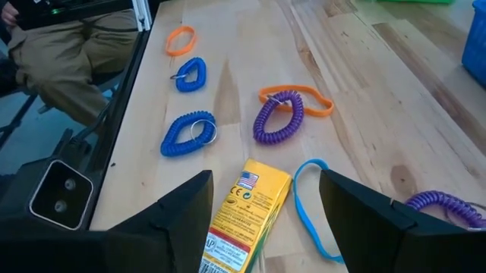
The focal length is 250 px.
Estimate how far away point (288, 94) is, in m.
0.239
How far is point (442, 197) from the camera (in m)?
0.162
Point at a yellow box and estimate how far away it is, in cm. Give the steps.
Position in the image: (247, 212)
Edges: (218, 210), (267, 234)
Size in the image = sqrt((267 - 218)^2 + (234 - 210)^2) = 55 px
Real size ≈ 3.8 cm
Depth = focal length * real size / size in the image = 250 * 3.8 / 55 = 17.3 cm
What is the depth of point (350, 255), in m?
0.082
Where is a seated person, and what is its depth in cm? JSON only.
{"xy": [53, 53], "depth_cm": 80.2}
